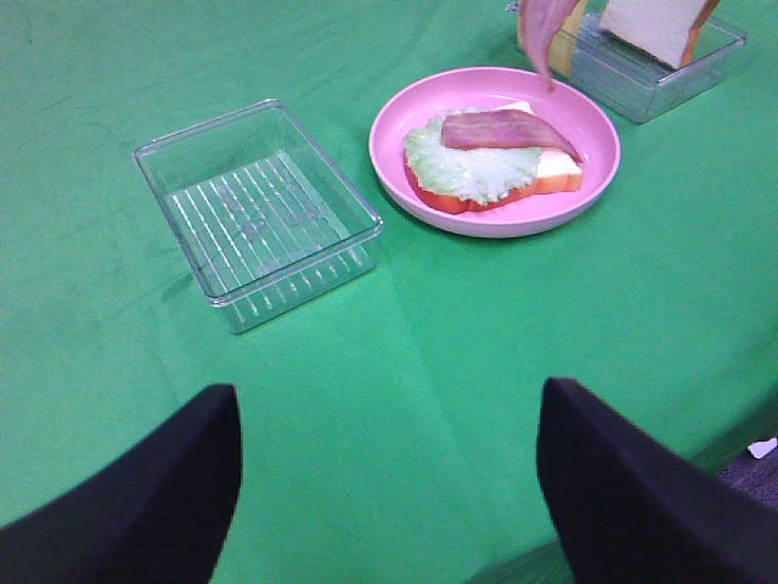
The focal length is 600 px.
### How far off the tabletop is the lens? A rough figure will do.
14 inches

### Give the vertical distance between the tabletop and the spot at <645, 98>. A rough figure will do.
1 inch

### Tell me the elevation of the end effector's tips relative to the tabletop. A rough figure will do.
10 inches

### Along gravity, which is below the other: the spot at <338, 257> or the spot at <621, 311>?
the spot at <621, 311>

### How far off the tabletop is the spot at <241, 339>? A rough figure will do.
0 inches

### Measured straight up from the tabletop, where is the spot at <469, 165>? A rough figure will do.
1 inch

